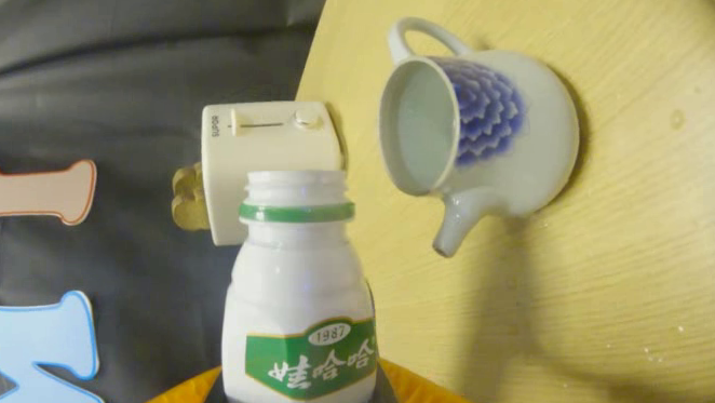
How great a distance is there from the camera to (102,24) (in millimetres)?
480

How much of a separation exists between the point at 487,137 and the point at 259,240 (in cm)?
10.3

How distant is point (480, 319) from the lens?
0.777ft

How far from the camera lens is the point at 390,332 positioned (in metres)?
0.356

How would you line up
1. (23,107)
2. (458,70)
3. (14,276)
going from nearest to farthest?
(458,70)
(14,276)
(23,107)

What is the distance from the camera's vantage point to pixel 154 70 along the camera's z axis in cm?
61.2

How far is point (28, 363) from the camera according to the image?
292 millimetres

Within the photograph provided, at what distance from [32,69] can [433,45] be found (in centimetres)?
83.9

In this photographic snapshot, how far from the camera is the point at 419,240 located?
317mm

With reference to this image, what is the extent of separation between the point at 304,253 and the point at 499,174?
0.326 feet

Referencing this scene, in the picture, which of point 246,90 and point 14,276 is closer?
point 14,276

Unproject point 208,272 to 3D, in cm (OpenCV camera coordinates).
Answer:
(-23.2, 12.8, 50.4)

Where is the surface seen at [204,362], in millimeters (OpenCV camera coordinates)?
(-218, 273, 430)

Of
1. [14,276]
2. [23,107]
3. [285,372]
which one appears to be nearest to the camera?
[285,372]

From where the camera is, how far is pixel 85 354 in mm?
351

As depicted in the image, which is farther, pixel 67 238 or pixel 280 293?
pixel 67 238

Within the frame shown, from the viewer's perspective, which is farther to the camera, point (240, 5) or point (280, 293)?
point (240, 5)

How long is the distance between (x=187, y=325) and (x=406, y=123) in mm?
461

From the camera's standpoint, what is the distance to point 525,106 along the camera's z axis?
0.141 m

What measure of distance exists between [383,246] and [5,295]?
61.2 cm

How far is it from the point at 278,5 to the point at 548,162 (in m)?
0.658

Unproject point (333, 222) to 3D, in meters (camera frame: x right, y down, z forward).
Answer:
(-0.007, 0.007, 0.104)

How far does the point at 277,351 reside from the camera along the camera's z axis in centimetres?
9.2
